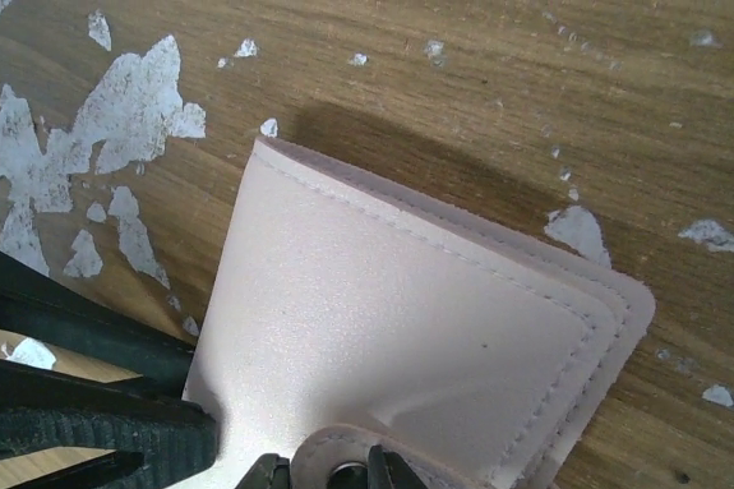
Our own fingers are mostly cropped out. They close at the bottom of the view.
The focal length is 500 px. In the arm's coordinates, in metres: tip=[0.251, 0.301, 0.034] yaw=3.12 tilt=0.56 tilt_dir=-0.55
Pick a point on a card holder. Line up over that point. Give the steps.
Card holder: at (383, 315)
Where the gripper would land: (330, 480)
Offset right in the image ≈ 0.009 m
Offset up in the image ≈ 0.032 m
Image right, in the arm's axes = (cos(yaw), sin(yaw)) = (cos(3.12), sin(3.12)) = (-1.000, 0.022)
Image up, in the arm's axes = (-sin(yaw), cos(yaw)) = (-0.022, -1.000)
Move = offset right · image right + offset up · image up = 0.009 · (-1.000, 0.022) + 0.032 · (-0.022, -1.000) = (-0.010, -0.032) m
Target = tip + move = (0.251, 0.301) + (-0.010, -0.032) = (0.241, 0.269) m
Length of the move = √((-0.010)² + (-0.032)²) = 0.034 m
Lined up already (within 0.02 m)? 0.034 ≥ 0.02, so no
